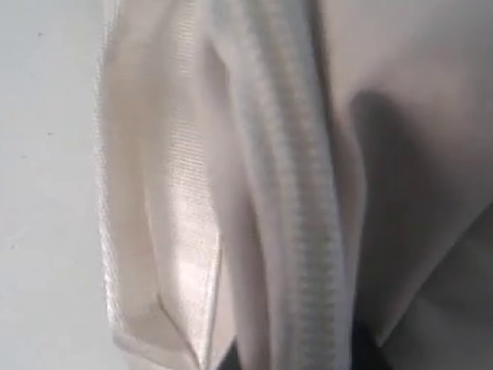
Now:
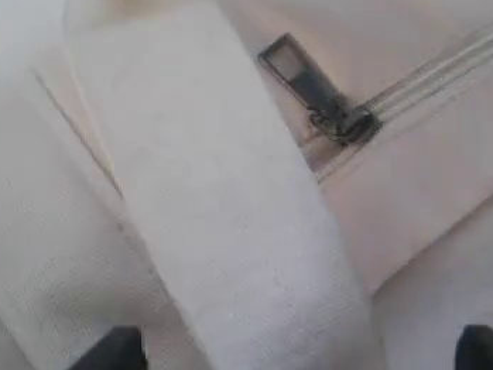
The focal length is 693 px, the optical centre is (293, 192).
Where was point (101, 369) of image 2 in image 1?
on the gripper
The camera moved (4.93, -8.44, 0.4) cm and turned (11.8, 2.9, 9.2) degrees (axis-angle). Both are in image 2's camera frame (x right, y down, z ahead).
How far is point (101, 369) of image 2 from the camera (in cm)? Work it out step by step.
Match in image 1: it moves with the camera, so can't triangulate
Depth by eye ~ 9.8 cm
